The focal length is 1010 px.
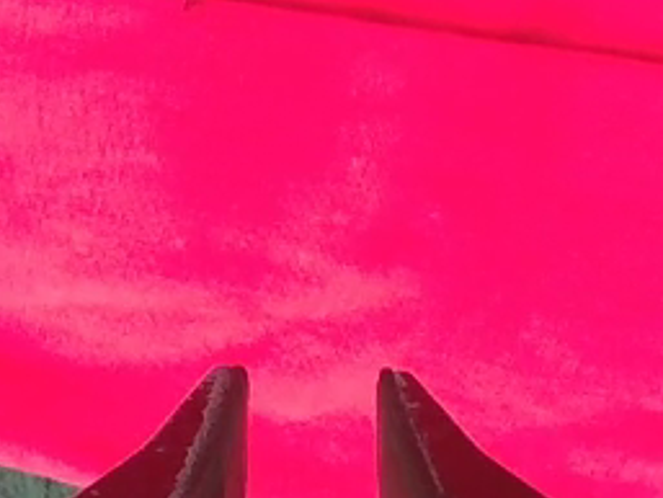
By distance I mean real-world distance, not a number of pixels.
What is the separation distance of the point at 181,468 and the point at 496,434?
115 mm

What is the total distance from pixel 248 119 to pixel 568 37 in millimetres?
60

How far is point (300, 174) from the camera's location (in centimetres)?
19.2

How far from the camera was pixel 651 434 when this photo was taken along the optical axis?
8.04 inches

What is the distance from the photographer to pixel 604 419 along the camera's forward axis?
204 millimetres

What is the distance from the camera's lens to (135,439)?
8.28 inches

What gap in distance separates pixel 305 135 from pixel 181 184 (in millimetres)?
26

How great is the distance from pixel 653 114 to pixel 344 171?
0.06 metres

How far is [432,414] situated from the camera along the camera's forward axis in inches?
4.84

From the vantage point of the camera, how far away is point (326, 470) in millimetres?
208

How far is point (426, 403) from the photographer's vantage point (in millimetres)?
127

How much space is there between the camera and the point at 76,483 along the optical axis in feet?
0.69

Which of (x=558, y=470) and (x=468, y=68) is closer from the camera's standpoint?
(x=468, y=68)

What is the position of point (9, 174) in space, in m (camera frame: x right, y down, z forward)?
(-0.063, -0.015, 0.196)

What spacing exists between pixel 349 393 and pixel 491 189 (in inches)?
1.99

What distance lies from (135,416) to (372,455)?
0.164 feet

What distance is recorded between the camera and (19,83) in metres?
0.19

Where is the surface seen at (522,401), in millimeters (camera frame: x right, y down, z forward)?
(38, 31, 204)

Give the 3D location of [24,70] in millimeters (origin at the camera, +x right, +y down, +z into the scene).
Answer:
(-57, -33, 188)

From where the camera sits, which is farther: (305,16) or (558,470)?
(558,470)
